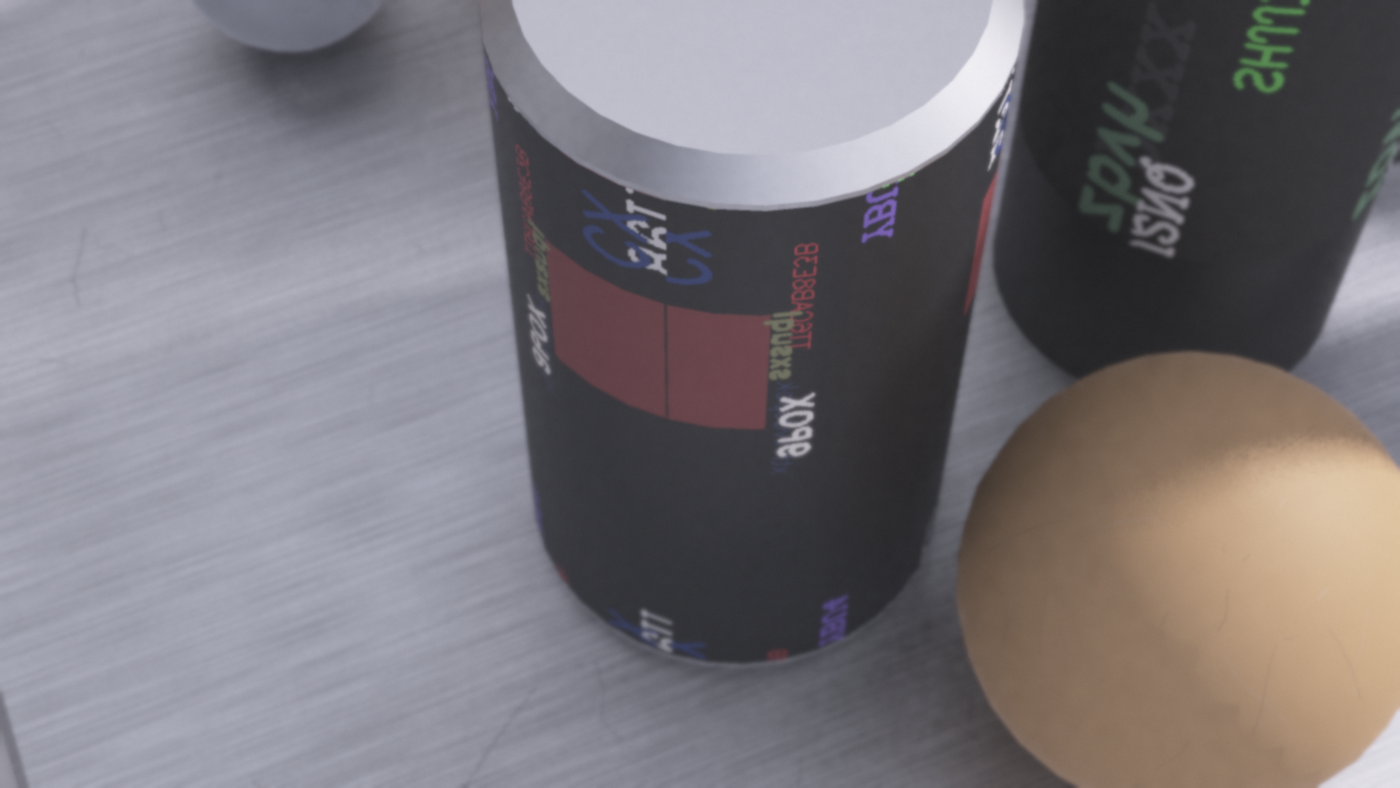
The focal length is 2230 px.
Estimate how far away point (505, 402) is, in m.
0.379
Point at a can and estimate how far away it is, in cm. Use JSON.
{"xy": [743, 297], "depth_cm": 26.6}
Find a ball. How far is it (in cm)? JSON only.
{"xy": [1187, 579], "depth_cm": 28.9}
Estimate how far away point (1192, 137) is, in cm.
32.4
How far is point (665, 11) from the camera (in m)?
0.263
